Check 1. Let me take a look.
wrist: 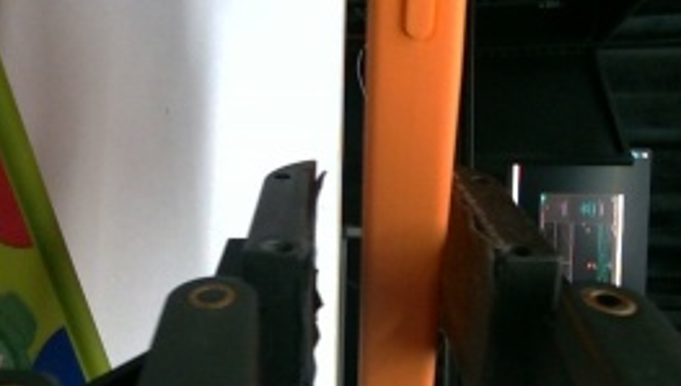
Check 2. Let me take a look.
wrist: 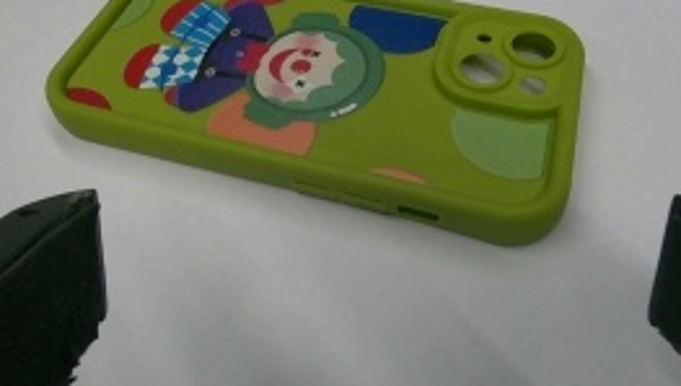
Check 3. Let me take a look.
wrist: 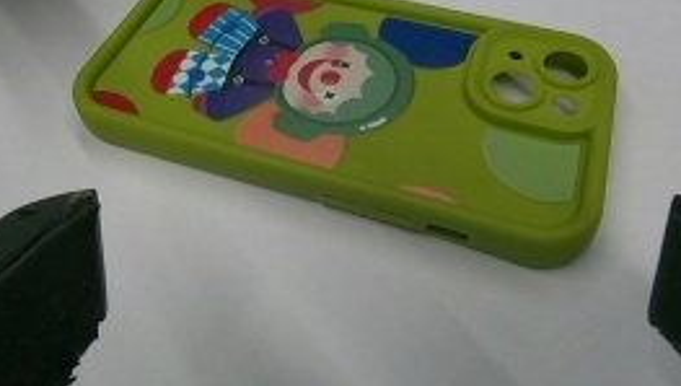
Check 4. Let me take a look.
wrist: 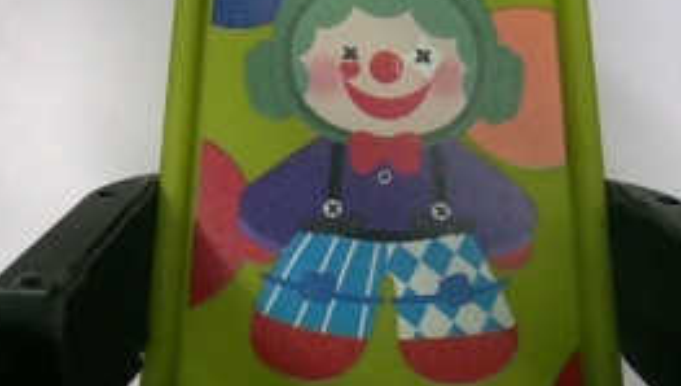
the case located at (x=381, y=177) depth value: 83 mm
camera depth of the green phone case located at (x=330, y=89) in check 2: 160 mm
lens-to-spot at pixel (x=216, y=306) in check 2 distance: 137 mm
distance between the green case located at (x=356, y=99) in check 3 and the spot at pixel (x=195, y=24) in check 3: 62 mm
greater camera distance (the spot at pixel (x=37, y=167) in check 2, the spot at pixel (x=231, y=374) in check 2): the spot at pixel (x=37, y=167) in check 2
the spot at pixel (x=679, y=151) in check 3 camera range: 159 mm
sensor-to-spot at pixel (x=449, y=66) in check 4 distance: 86 mm
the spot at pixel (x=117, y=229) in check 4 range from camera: 71 mm
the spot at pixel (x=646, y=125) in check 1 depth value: 1617 mm
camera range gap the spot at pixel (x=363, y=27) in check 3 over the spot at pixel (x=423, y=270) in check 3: 34 mm
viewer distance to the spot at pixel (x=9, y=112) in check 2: 175 mm
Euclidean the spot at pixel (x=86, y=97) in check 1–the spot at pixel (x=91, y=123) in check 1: 7 mm
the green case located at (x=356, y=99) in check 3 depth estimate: 160 mm
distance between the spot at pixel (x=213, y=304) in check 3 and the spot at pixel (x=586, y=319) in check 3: 89 mm
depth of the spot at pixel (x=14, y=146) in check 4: 157 mm
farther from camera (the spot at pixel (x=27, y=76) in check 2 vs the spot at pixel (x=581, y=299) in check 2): the spot at pixel (x=27, y=76) in check 2
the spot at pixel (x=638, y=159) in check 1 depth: 1349 mm
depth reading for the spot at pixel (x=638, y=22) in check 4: 172 mm
